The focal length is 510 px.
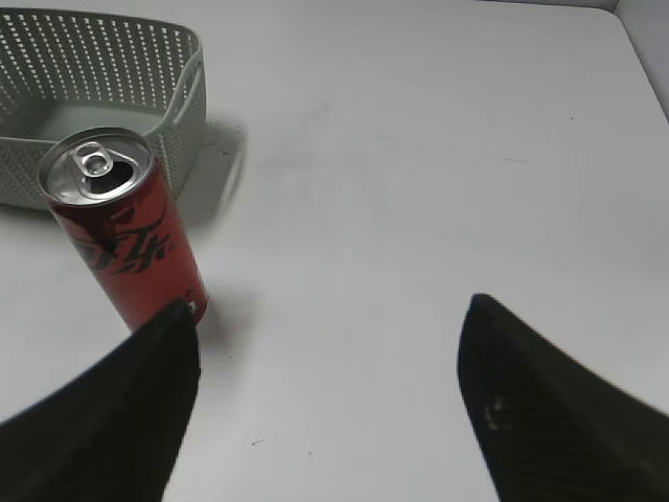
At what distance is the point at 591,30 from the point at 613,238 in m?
0.292

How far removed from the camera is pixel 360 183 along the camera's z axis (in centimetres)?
41.9

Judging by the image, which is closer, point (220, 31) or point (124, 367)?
point (124, 367)

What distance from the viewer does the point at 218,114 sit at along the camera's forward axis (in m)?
0.473

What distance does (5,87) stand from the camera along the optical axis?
44.7 cm

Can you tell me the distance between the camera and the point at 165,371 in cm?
9.7

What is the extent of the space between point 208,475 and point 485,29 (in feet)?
1.664

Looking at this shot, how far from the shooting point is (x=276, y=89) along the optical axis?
1.630 ft

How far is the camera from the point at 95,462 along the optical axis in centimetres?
6.9

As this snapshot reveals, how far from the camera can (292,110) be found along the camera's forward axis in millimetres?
478

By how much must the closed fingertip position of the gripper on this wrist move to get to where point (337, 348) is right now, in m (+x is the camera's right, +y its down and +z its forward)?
(0.001, 0.049, 0.206)

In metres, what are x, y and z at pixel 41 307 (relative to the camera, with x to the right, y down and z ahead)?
(-0.198, 0.051, 0.346)

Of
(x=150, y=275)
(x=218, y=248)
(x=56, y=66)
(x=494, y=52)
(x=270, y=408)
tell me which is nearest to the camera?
(x=150, y=275)

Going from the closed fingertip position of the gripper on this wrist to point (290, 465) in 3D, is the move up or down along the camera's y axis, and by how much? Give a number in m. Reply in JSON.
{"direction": "down", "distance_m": 0.103}

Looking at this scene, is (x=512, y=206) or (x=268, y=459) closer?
(x=268, y=459)

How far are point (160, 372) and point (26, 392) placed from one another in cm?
27.6

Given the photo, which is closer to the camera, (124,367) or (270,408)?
(124,367)

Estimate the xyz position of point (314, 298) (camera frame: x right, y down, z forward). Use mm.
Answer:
(-16, 45, 350)

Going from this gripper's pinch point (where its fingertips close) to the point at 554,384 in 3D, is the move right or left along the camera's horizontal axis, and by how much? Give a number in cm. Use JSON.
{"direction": "right", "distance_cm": 3.6}

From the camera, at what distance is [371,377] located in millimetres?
315

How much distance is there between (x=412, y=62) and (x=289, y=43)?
0.132 meters

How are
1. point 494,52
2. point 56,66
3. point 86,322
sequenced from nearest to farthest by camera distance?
point 86,322 < point 56,66 < point 494,52

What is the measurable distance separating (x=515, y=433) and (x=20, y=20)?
48.1 centimetres

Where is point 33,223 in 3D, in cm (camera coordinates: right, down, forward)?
(-23.0, -0.7, 39.2)

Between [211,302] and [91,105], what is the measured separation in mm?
253

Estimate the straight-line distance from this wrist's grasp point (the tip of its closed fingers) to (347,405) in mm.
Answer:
199

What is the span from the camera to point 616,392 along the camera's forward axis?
8.1cm
